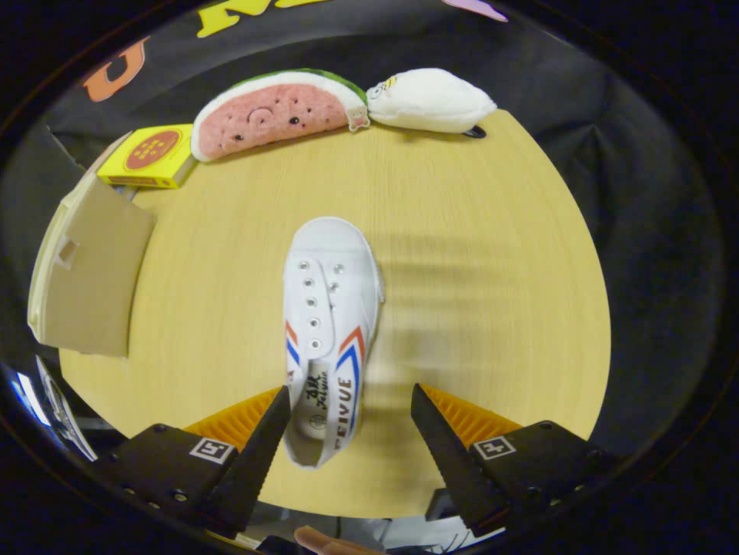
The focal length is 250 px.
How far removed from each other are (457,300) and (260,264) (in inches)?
8.20

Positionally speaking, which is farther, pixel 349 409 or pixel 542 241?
pixel 542 241

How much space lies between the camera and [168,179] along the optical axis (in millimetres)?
287

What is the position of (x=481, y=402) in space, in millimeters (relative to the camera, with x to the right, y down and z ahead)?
(104, 129, 181)

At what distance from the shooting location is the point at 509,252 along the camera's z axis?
240mm

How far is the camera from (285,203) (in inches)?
11.25

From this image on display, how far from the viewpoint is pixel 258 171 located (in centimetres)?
31.5

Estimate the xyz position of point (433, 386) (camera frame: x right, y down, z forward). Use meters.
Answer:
(0.057, 0.108, 0.192)

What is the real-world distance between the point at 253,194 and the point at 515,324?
364 millimetres

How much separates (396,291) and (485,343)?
10.1cm

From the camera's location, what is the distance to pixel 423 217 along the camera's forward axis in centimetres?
26.3

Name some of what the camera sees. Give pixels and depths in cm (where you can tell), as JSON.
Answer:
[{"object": "wooden table", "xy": [487, 293], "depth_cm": 22.3}, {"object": "watermelon-slice plush", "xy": [275, 112], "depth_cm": 26.0}, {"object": "beige storage box", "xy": [87, 269]}, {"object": "white canvas shoe", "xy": [328, 324], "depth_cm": 18.2}, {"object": "white plush", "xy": [429, 101]}, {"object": "yellow carton", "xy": [148, 157]}]

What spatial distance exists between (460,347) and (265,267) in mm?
217

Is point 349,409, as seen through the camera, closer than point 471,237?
Yes

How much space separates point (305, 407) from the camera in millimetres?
157

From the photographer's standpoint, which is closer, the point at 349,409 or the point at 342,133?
the point at 349,409

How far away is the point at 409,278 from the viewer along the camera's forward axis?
23.5 centimetres

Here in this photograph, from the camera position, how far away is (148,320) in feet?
0.767
